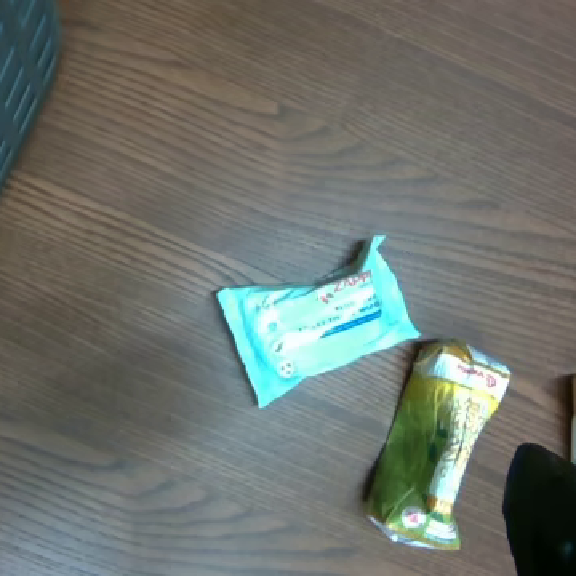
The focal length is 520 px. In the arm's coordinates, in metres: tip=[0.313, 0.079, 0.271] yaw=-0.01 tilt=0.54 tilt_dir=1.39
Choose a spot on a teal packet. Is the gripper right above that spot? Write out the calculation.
Teal packet: pixel (306, 328)
Where the gripper would land: (182, 366)
Gap right in the image ~ 0.082 m
Gap up in the image ~ 0.029 m
Image right, in the arm's axes = (cos(yaw), sin(yaw)) = (cos(-0.01), sin(-0.01)) = (1.000, -0.010)
Image up, in the arm's axes = (-sin(yaw), cos(yaw)) = (0.010, 1.000)
Move = gap right * image right + gap up * image up = 0.082 * (1.000, -0.010) + 0.029 * (0.010, 1.000) = (0.082, 0.028) m
Goal = tip + move = (0.313, 0.079) + (0.082, 0.028) = (0.395, 0.107) m
Distance to move = sqrt(0.082**2 + 0.028**2) = 0.087 m
Lined up (within 0.02 m)? 0.087 >= 0.02, so no
